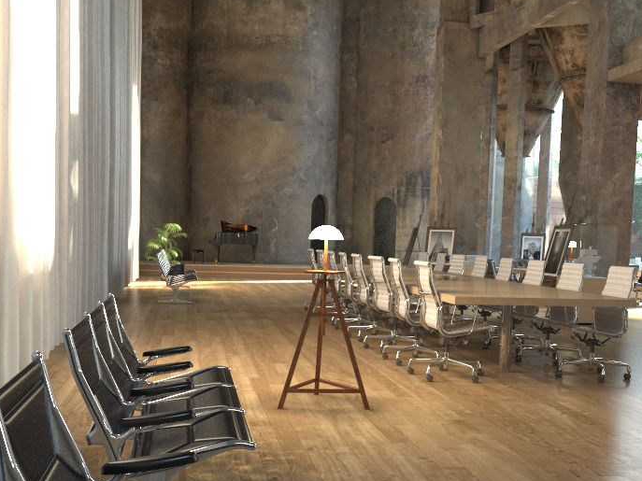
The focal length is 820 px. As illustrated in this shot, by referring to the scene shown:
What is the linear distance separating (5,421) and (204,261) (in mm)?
24510

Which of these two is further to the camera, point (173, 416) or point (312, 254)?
point (312, 254)

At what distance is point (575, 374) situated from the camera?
24.9 ft

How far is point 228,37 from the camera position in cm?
2613

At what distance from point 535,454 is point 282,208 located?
71.4ft

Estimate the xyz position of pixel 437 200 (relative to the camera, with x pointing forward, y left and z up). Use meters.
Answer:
(20.17, -2.86, 0.97)

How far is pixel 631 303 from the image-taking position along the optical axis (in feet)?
22.4

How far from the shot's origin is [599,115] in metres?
13.6

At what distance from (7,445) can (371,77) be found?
26.7 m

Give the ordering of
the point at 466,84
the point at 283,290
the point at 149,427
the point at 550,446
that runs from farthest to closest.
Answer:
the point at 466,84 → the point at 283,290 → the point at 550,446 → the point at 149,427

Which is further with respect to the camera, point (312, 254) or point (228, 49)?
point (228, 49)

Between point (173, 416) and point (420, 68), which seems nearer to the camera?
point (173, 416)

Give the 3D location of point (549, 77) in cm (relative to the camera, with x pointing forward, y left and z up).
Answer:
(2199, -604, 429)

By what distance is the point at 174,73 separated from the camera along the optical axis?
86.8 ft

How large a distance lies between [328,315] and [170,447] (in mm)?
2716

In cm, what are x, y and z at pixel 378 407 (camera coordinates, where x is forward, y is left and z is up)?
(578, -41, -119)

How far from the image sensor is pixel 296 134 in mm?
26249

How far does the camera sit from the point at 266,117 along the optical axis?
26.0 metres

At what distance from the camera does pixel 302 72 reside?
26306mm

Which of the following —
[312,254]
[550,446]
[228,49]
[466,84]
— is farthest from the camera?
[228,49]

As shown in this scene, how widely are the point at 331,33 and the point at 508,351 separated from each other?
21.1 metres

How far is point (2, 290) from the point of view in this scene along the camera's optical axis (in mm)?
5538

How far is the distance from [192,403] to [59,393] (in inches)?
95.8
